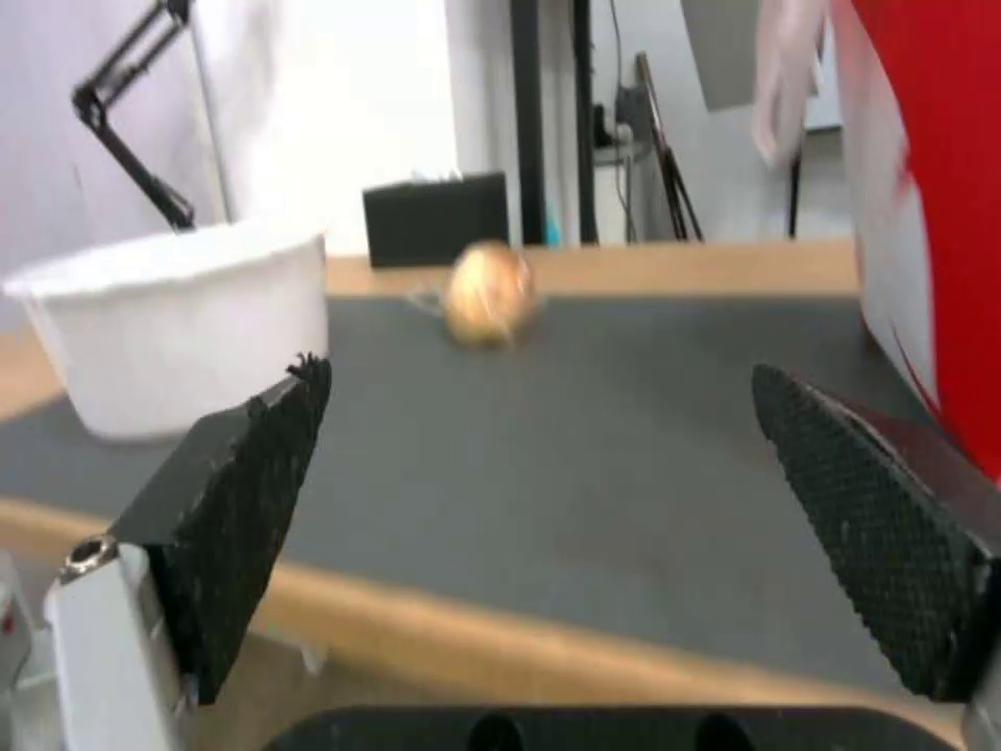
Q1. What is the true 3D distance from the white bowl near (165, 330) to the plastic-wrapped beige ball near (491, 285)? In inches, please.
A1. 9.9 in.

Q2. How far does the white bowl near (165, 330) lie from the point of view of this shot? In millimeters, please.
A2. 342 mm.

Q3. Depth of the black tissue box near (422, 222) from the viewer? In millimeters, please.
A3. 783 mm.

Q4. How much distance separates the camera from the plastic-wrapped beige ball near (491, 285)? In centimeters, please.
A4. 45.9 cm.

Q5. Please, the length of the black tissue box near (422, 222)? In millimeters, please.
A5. 225 mm.

